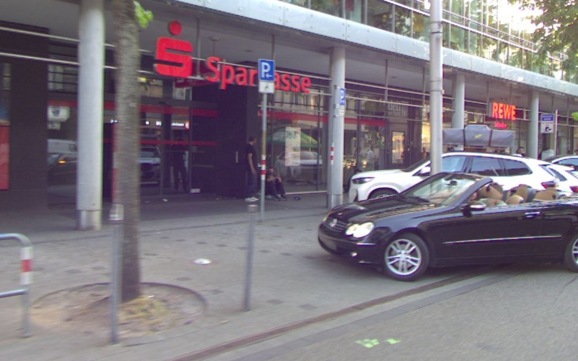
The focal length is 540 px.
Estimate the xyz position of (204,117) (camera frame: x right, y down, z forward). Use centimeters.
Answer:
(-263, -188, 1643)

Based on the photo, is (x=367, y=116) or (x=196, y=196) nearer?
(x=196, y=196)

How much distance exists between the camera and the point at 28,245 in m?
7.63

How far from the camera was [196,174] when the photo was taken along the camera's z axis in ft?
55.7

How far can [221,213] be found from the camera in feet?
38.8

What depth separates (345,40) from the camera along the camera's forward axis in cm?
1326

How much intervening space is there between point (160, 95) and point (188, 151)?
1.77 metres

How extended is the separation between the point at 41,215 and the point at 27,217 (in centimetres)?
38

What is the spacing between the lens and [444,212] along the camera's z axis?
713cm

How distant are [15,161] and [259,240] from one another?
5737 mm

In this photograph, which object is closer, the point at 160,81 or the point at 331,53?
the point at 331,53

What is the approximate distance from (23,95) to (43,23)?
1.53 m

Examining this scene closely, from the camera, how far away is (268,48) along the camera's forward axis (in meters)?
13.6

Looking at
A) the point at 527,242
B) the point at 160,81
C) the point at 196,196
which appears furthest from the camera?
the point at 160,81

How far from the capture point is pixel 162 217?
35.3 ft

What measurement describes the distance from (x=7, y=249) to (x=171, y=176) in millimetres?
10932

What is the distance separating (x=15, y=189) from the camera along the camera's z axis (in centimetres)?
1087

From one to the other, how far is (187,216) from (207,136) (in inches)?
232

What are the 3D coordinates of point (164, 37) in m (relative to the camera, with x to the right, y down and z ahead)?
(-2.37, -2.61, 9.93)

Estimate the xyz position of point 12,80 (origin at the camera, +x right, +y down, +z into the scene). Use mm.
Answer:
(-5732, -2001, 10681)

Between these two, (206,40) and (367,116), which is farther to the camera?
(367,116)

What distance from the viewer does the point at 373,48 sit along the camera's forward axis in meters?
14.1

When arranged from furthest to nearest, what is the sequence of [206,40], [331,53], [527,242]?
1. [331,53]
2. [206,40]
3. [527,242]
